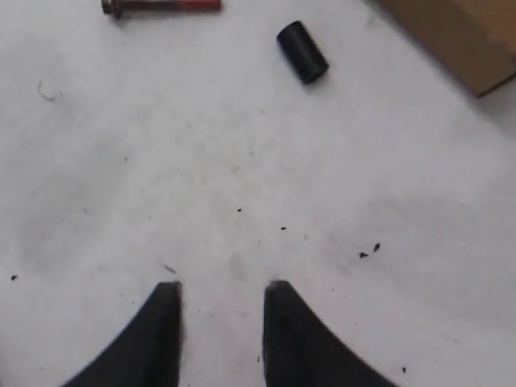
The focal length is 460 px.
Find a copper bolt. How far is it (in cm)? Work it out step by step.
Pixel: (114, 2)
Edges: (101, 1), (214, 11)
Size in the image = √((214 - 101)² + (11 - 1)²) = 113 px
Real size ≈ 7.1 cm
Depth = focal length × real size / size in the image = 460 × 7.1 / 113 = 28.9 cm
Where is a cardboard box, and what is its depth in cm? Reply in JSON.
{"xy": [464, 23], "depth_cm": 24.5}
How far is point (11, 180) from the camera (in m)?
0.309
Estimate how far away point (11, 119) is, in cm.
31.2
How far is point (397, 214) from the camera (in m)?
0.285
